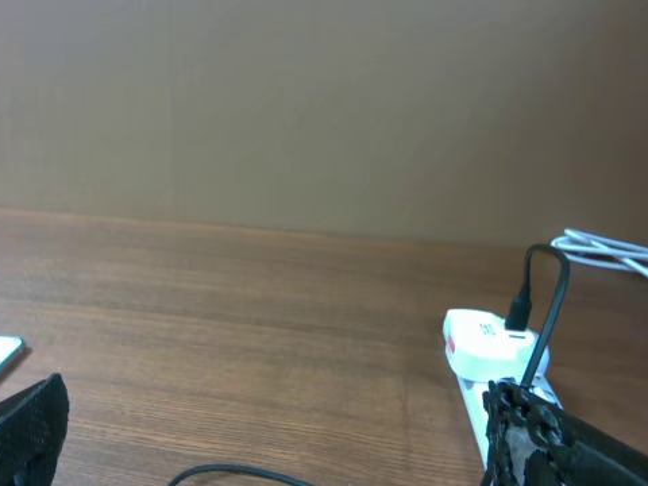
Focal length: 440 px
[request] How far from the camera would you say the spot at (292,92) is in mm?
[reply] 564
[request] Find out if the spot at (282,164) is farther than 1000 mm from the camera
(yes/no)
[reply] no
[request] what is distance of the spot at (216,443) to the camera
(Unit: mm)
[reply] 300
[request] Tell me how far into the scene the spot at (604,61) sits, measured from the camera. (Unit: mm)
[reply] 548
